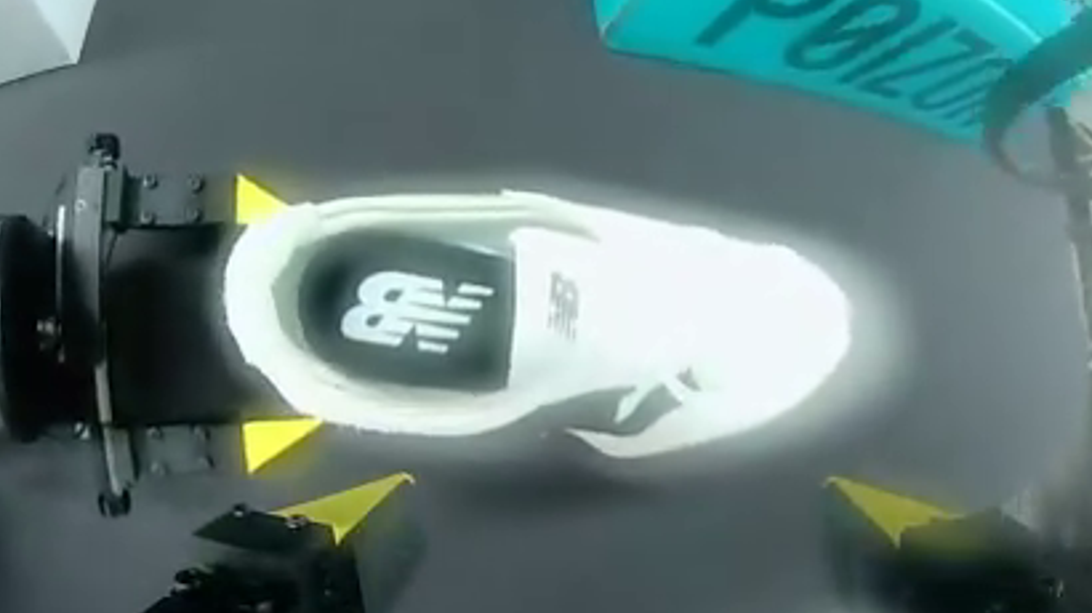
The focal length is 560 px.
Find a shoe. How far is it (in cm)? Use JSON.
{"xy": [488, 310], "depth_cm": 22.9}
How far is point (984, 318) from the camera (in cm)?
44.9
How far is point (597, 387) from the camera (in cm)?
19.2
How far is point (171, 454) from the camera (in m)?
0.160
